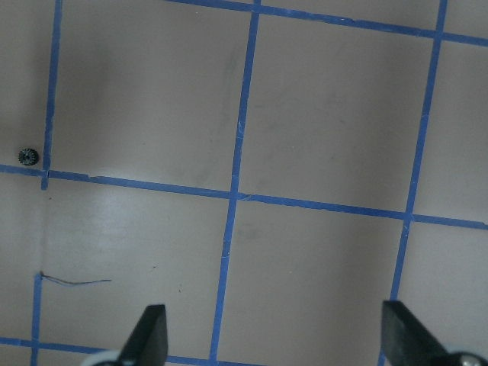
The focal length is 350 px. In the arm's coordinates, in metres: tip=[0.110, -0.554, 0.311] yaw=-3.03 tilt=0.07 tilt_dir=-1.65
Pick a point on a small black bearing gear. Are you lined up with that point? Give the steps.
Small black bearing gear: pixel (27, 155)
Spot straight below the gripper: (252, 216)
Error right in the picture: about -0.288 m
Error up in the picture: about 0.087 m
Picture right, in the arm's axes = (cos(yaw), sin(yaw)) = (cos(-3.03), sin(-3.03)) = (-0.994, -0.111)
Picture up, in the arm's axes = (-sin(yaw), cos(yaw)) = (0.111, -0.994)
Move = error right * picture right + error up * picture up = -0.288 * (-0.994, -0.111) + 0.087 * (0.111, -0.994) = (0.296, -0.055) m
New position = tip + move = (0.110, -0.554) + (0.296, -0.055) = (0.406, -0.609) m
Distance to move = sqrt(0.296^2 + (-0.055)^2) = 0.301 m
Lined up (within 0.02 m)? 0.301 >= 0.02, so no
